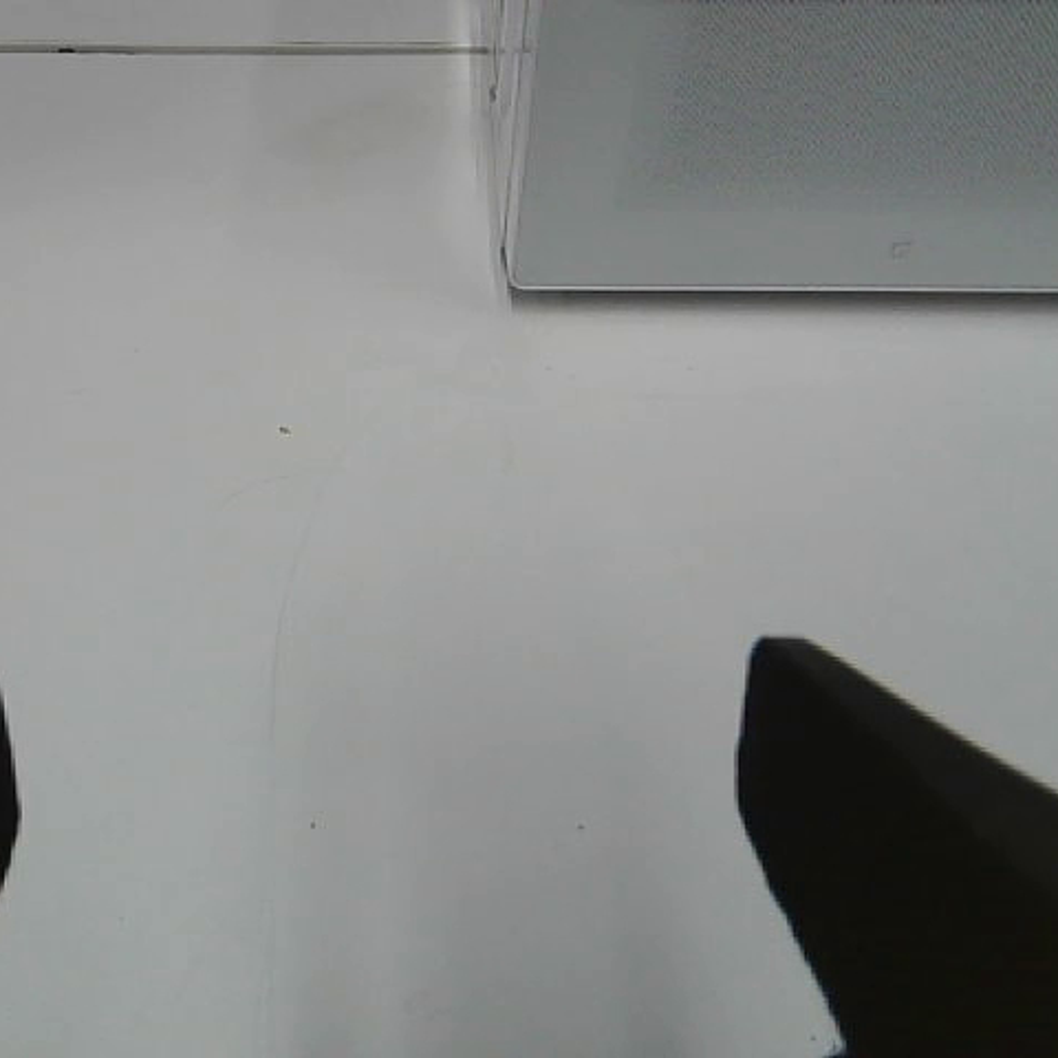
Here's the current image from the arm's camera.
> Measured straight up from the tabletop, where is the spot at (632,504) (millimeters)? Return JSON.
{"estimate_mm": 0}
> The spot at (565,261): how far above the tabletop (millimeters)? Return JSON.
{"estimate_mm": 36}
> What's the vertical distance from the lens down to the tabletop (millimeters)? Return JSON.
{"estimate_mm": 364}
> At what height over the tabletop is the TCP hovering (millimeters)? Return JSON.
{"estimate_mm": 251}
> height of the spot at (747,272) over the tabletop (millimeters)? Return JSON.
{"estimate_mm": 24}
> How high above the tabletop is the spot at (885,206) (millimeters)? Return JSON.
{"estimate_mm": 61}
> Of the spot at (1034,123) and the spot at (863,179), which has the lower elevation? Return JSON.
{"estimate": "spot at (863,179)"}
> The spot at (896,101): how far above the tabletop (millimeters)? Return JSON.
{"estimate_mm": 113}
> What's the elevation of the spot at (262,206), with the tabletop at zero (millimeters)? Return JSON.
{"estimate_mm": 0}
